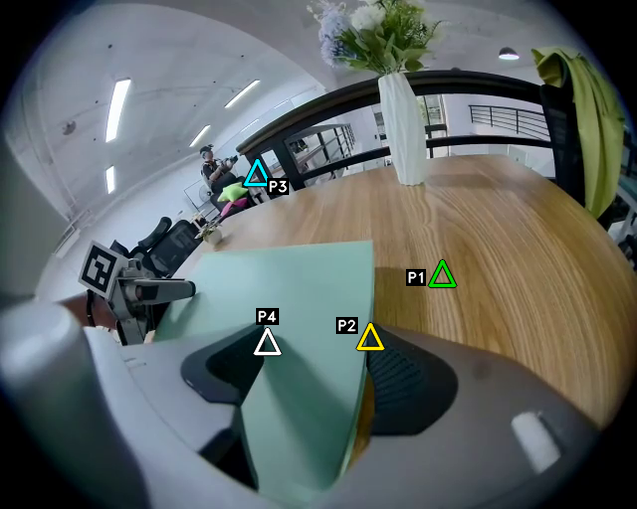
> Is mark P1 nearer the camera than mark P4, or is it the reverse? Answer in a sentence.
Of mark P1 and mark P4, nearest the camera position is mark P4.
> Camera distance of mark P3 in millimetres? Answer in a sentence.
Measured from the camera, mark P3 is 606 mm away.
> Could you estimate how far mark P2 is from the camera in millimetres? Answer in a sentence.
The estimated depth of mark P2 from the camera is 75 mm.
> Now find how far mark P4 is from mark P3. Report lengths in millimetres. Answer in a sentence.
As the crow flies, mark P3 to mark P4 is 702 mm.
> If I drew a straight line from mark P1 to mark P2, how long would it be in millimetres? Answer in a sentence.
The estimated distance from mark P2 to mark P1 is 112 mm.
